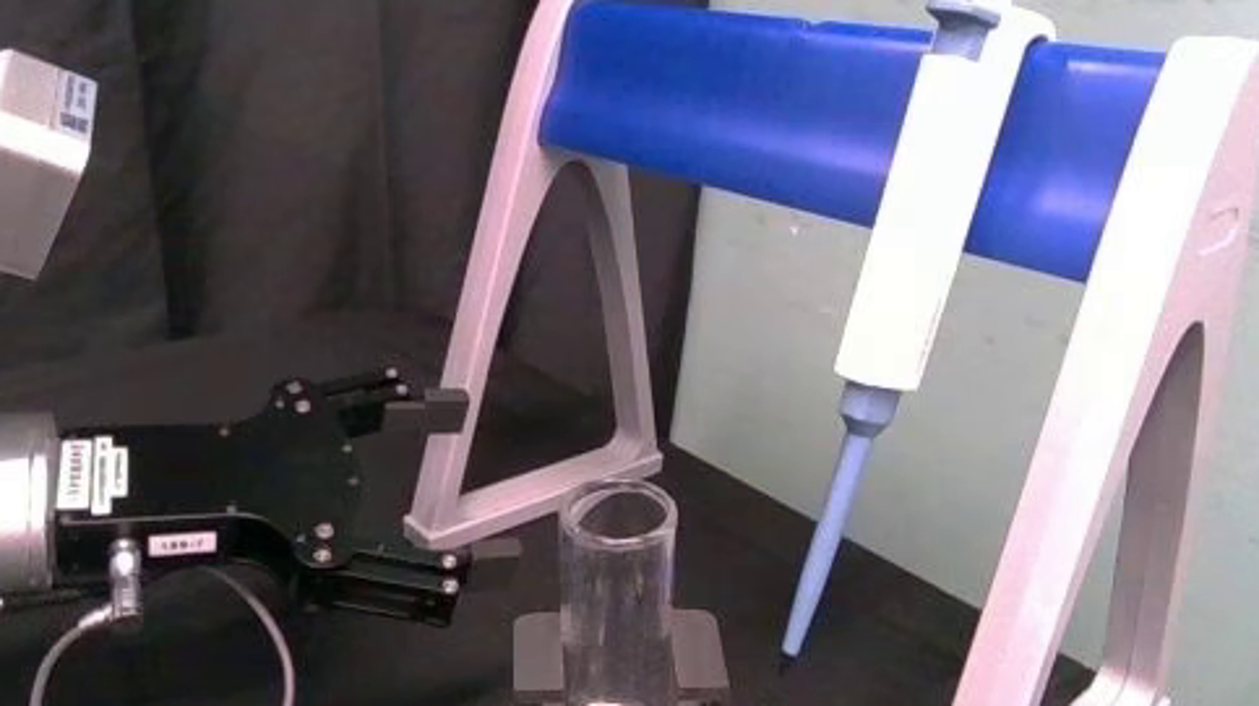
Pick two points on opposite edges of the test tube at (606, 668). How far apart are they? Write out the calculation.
True size ≈ 1.5 cm
Endpoints: (564, 668), (671, 668)
Size in pixels = 671 - 564 = 107 px
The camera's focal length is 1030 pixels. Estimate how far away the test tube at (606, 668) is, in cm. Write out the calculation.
Distance from the camera = focal length · true size / size in pixels = 1030 · 1.5 / 107 = 14.4 cm
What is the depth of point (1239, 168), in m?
0.29
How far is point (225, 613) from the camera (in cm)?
46.5
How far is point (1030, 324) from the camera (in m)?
0.77
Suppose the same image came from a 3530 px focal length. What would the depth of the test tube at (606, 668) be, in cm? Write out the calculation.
Distance from the camera = focal length · true size / size in pixels = 3530 · 1.5 / 107 = 49.5 cm
